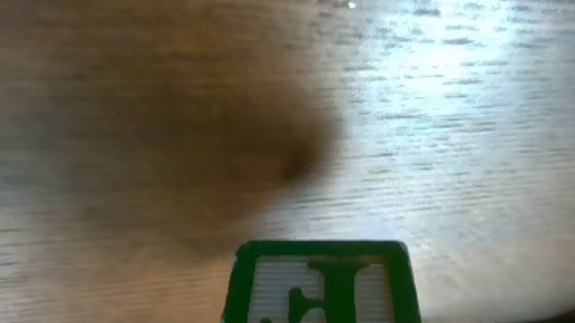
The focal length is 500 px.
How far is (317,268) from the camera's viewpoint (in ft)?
0.259

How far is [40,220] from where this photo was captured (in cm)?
9.2

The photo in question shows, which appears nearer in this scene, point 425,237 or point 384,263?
point 384,263

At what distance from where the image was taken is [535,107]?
94 millimetres

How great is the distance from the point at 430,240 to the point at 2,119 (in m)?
0.091

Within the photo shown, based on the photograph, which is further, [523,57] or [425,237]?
[425,237]

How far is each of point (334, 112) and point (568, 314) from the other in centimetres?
13.7

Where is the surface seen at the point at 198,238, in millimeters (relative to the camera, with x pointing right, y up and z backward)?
(-18, -16, -103)

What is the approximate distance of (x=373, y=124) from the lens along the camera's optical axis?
0.089 meters

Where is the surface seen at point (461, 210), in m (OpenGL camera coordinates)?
(0.040, -0.011, -0.113)

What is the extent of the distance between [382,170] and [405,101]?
17 mm

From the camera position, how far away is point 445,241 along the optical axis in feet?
0.395

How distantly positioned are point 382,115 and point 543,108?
33 mm

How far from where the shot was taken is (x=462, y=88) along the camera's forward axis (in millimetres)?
87

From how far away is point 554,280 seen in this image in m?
0.147

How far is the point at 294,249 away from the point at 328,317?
14 mm

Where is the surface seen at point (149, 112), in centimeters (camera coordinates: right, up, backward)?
(-2.1, 0.8, -7.9)

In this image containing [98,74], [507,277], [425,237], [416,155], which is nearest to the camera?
[98,74]

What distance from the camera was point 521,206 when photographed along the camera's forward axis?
116 mm

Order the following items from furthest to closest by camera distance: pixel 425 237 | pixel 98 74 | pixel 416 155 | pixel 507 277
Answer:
pixel 507 277 → pixel 425 237 → pixel 416 155 → pixel 98 74

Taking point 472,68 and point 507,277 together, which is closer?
point 472,68

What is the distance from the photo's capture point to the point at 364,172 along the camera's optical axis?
0.098m

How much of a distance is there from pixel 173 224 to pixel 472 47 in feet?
0.206
